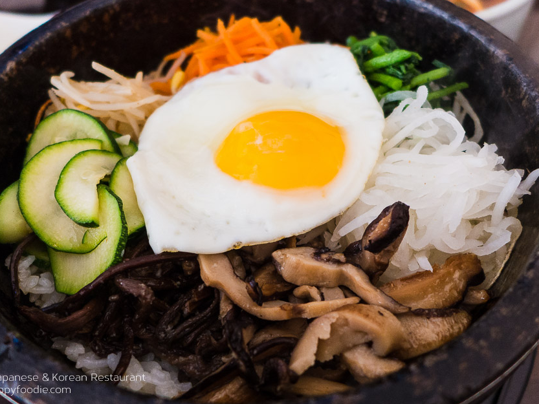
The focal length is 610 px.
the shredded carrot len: 7 centimeters
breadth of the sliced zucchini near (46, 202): 4 centimeters
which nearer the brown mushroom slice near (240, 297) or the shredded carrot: the brown mushroom slice
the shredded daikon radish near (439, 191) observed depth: 21 centimeters
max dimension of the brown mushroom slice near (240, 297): 5 centimeters
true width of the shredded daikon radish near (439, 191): 6 centimeters
